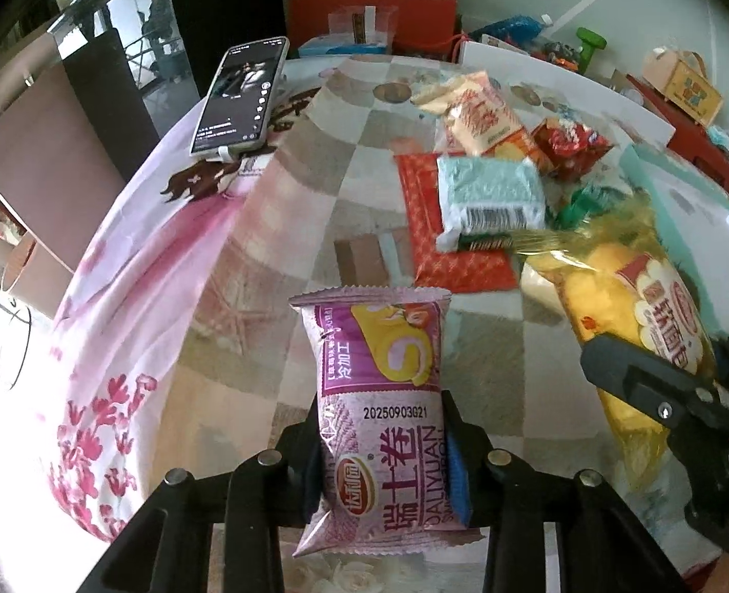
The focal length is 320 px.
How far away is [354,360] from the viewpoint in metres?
0.096

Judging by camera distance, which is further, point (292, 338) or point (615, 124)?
point (615, 124)

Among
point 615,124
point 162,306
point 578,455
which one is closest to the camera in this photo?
point 578,455

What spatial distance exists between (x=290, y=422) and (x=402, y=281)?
0.312ft

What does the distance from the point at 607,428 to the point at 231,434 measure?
0.196m

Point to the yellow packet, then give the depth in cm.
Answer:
[632, 294], 7.4 cm

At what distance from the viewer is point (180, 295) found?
17.3cm

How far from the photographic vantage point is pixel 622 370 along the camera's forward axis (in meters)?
0.072

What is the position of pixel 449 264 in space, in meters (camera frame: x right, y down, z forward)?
(0.047, -0.018, 0.172)

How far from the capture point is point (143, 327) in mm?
163

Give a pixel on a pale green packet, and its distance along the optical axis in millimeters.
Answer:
(490,197), 155 millimeters

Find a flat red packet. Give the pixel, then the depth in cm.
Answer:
(423, 233), 18.0 cm

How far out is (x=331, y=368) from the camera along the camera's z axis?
97 millimetres

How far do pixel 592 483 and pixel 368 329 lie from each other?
0.082 m

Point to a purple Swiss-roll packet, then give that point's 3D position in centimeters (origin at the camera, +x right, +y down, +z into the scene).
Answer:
(381, 392), at (0.5, 2.8, 9.0)

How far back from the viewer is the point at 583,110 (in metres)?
0.294

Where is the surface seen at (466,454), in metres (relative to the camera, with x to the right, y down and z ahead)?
(0.028, 0.044, 0.077)

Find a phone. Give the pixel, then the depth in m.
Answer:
(241, 103), 0.238 m

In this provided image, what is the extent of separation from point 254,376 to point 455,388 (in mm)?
95

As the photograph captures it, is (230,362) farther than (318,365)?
Yes

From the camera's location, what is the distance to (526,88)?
305 mm

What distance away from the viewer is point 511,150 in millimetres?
179
